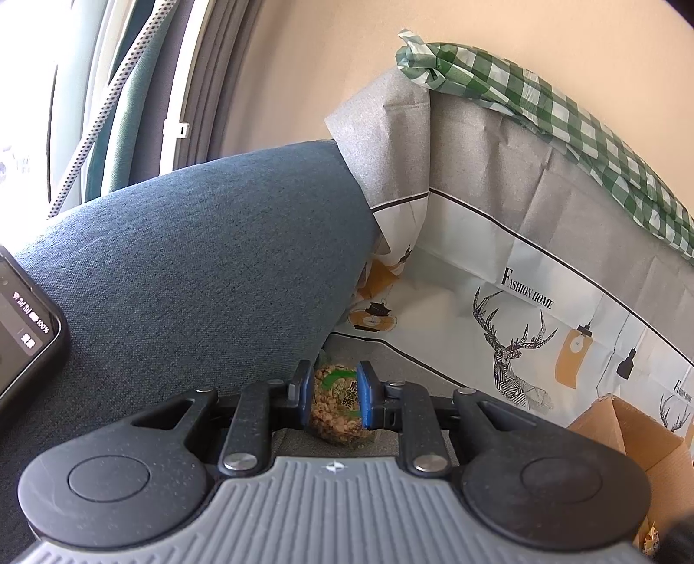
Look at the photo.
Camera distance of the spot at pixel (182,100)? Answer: It's 431 millimeters away.
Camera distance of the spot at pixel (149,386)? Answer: It's 99 millimeters away.
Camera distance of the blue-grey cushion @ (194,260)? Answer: It's 148 millimeters away.
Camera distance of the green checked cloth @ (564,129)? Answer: It's 370 millimeters away.
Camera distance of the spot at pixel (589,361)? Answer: It's 465 millimeters away.
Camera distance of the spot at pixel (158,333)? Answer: It's 113 millimeters away.
